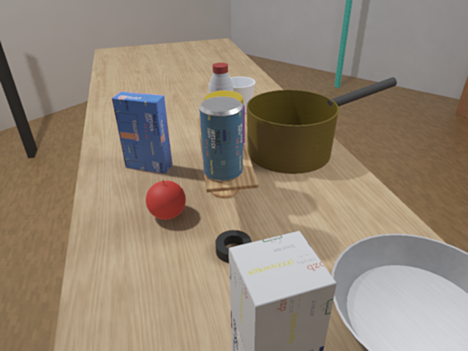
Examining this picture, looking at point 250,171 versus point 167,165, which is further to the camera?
point 167,165

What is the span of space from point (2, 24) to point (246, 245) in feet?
10.39

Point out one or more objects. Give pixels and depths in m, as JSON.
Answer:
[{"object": "can", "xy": [221, 137], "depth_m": 0.566}]

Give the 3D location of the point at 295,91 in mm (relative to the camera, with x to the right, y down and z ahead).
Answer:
(149, -203, 913)

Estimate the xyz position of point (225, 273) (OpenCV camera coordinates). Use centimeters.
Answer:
(-1.3, 15.1, 58.4)

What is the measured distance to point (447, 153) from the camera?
2.61 metres

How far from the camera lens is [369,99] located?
3428 mm

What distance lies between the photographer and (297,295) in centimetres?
31.2

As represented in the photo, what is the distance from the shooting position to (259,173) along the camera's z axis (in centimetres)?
81.9

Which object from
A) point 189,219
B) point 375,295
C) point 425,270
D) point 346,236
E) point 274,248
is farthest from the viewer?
point 189,219

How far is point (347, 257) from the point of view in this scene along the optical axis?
559mm

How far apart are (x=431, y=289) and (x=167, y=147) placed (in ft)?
1.81

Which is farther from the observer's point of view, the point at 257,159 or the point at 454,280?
the point at 257,159

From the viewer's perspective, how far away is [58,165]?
2554mm

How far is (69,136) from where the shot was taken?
2.91 m

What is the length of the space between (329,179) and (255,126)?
19.0 centimetres

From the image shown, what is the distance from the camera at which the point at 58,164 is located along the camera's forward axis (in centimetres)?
257.0

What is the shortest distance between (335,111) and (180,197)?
1.322 feet
